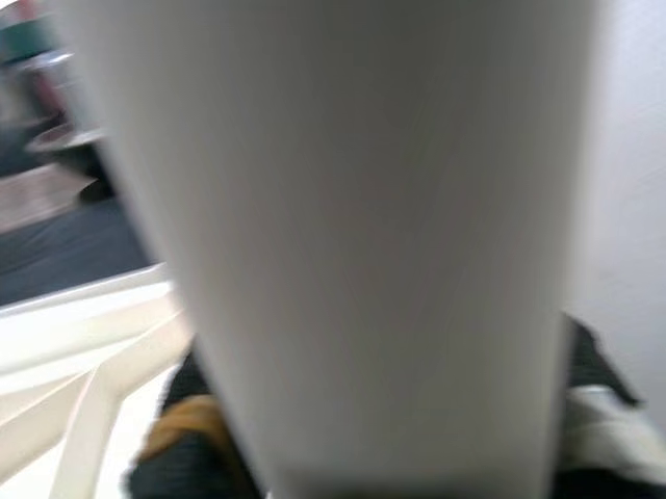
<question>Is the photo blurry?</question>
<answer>Yes, it is blurry.</answer>
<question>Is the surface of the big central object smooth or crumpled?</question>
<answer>Smooth.</answer>
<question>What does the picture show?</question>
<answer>A blurry close-up of a smooth grey-white tapered object filling the middle, with a white slatted structure and dark fabric-like items behind it.</answer>
<question>Looking at this photo, what's the depth of the point at (355,238)? Reply in plain English.</question>
<answer>The camera is 2.1 in from the point at (355,238).</answer>
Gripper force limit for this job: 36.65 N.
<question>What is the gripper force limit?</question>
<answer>36.65 N</answer>
